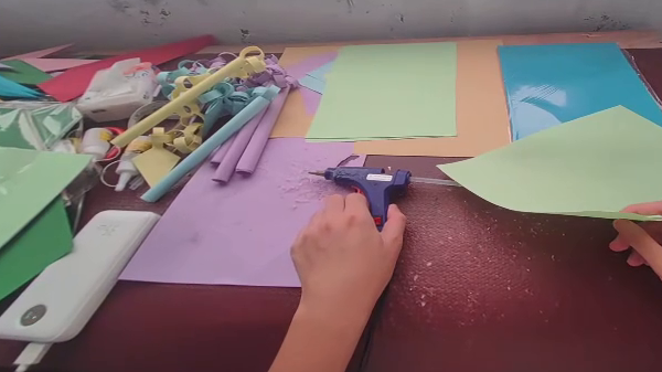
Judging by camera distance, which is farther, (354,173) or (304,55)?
(304,55)

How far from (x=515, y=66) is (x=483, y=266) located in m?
0.399

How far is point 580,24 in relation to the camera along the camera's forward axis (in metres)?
0.519

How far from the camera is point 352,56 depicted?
0.613 meters

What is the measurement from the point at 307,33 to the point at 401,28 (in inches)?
8.13

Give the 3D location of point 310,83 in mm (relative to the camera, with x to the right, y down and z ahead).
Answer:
(-36, -224, 587)

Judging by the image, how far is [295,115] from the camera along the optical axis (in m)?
0.555

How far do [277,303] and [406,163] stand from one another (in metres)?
0.227

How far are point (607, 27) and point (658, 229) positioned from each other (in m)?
0.570

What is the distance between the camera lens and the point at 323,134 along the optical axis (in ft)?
1.689

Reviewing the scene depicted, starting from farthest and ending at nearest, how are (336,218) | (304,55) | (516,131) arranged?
(304,55), (516,131), (336,218)

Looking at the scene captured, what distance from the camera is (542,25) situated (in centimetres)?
54.5

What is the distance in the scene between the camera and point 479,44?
1.757 ft

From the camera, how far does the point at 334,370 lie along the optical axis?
1.052ft

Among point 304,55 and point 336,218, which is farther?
point 304,55

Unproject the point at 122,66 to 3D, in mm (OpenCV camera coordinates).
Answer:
(-324, -260, 644)

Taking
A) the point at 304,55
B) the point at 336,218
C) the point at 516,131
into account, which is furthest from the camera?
the point at 304,55

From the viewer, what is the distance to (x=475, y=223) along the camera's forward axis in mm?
368

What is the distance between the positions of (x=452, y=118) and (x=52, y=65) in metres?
0.808

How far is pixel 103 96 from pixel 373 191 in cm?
48.5

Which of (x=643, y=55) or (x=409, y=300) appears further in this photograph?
(x=643, y=55)

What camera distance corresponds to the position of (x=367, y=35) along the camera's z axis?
2.270 ft

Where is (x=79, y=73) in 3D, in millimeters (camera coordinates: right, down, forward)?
(-451, -286, 770)
